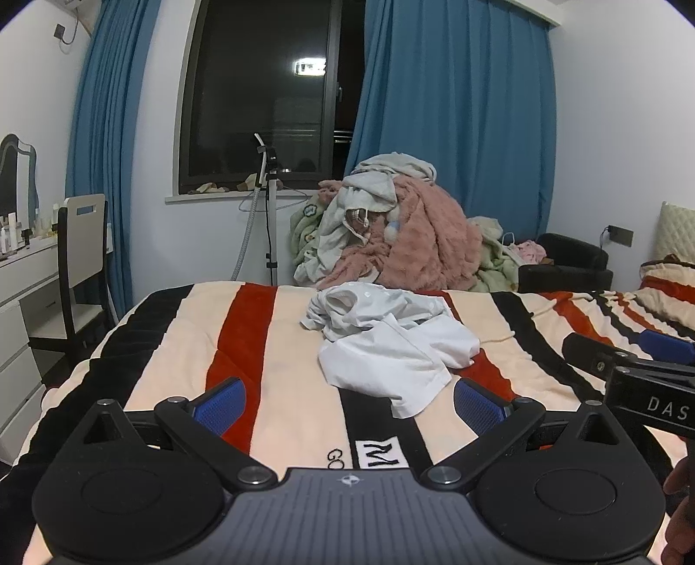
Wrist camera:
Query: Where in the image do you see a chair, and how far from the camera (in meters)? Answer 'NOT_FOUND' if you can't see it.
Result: x=83, y=261, 0.964 metres
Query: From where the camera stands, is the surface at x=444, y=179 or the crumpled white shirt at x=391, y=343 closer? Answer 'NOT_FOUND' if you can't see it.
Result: The crumpled white shirt at x=391, y=343
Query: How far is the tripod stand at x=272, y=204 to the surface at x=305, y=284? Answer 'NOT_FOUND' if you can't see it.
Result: Approx. 0.388 metres
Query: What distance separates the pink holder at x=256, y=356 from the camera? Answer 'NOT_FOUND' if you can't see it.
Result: NOT_FOUND
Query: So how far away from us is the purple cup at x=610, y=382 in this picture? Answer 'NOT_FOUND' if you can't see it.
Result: NOT_FOUND
